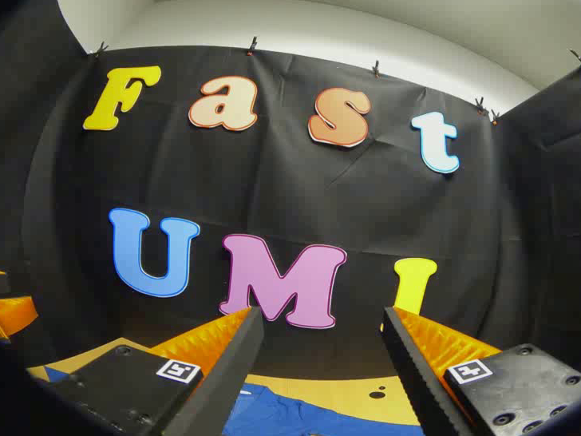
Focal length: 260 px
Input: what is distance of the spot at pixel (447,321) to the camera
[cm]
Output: 71.6 cm
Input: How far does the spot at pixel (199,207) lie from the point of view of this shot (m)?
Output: 0.725 m
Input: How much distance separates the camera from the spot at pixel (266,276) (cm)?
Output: 71.1 cm
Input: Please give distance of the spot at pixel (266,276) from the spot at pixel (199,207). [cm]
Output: 30.1 cm
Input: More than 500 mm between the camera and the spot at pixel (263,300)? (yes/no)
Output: yes
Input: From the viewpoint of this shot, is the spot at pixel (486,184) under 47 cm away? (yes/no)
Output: no
